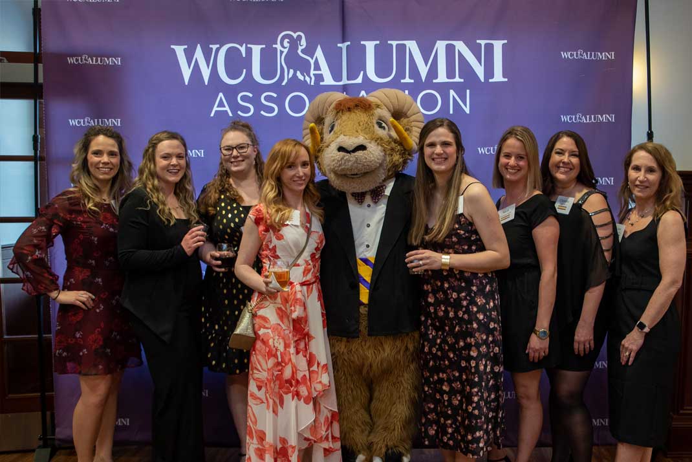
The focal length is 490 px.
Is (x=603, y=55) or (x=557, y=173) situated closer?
(x=557, y=173)

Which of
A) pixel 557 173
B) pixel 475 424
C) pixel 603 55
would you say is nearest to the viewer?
pixel 475 424

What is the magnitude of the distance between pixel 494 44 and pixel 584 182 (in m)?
1.19

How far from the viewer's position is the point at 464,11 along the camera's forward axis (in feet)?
10.5

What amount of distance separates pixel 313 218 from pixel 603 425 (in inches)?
98.5

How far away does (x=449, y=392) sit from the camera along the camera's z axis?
7.29ft

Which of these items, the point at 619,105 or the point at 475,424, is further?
the point at 619,105

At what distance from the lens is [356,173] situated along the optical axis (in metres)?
2.27

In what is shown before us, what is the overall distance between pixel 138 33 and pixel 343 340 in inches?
95.6

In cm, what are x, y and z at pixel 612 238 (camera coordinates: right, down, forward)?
(133, 4, 246)

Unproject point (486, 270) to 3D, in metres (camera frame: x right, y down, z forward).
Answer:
(0.62, 0.17, 2.19)

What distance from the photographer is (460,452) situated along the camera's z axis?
2.21m

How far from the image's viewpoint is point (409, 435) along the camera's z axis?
2.37 meters

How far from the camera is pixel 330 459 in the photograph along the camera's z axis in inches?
90.5

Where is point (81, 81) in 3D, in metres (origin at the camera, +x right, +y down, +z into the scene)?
(-1.73, -0.98, 3.23)

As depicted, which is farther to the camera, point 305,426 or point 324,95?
point 324,95

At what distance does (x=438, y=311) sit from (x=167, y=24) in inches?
101

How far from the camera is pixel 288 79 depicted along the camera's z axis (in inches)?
129

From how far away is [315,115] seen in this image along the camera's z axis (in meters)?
2.62

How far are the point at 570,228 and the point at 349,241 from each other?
110 cm

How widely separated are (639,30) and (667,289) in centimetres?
211

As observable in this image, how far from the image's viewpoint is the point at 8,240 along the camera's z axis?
3.43 metres

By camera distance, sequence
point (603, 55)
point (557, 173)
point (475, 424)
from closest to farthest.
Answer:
point (475, 424) → point (557, 173) → point (603, 55)
